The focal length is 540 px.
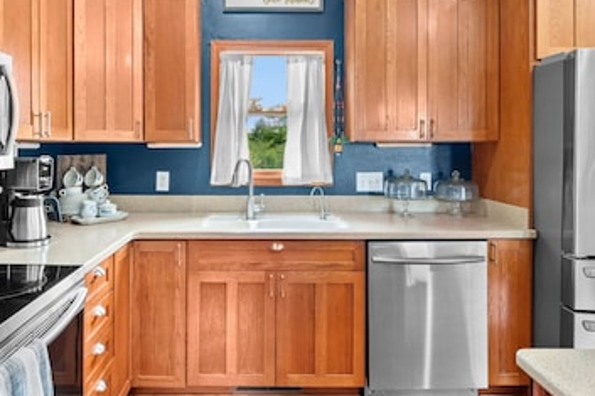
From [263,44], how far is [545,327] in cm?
218

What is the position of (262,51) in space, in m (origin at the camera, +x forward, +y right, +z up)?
(3.28, -0.22, 0.92)

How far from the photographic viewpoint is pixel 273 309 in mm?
2779

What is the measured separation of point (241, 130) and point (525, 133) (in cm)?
162

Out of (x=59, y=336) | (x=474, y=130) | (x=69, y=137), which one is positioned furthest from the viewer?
(x=474, y=130)

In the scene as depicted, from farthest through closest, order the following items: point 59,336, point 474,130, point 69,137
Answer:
point 474,130, point 69,137, point 59,336

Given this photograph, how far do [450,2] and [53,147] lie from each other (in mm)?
2449

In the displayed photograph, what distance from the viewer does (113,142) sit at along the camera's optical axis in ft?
9.98

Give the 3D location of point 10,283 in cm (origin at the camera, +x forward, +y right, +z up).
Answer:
(170, -88, -26)

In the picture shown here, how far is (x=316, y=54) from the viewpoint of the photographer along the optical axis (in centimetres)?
329

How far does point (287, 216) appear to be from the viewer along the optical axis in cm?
332

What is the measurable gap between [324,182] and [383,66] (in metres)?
0.81

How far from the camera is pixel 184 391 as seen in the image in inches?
112

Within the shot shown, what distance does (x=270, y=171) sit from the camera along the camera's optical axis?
3.40 metres

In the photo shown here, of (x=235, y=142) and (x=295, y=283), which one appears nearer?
(x=295, y=283)

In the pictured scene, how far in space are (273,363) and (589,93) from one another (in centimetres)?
195

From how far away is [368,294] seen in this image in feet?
9.06

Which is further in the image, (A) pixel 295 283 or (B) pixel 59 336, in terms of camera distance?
(A) pixel 295 283

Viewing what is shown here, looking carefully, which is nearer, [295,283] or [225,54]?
[295,283]

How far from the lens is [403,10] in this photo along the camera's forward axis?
2.97 meters

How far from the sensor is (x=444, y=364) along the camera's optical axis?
2.80 m

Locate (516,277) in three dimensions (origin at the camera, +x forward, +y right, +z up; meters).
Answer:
(2.82, 1.11, -0.39)

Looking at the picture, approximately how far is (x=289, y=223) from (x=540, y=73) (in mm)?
1547
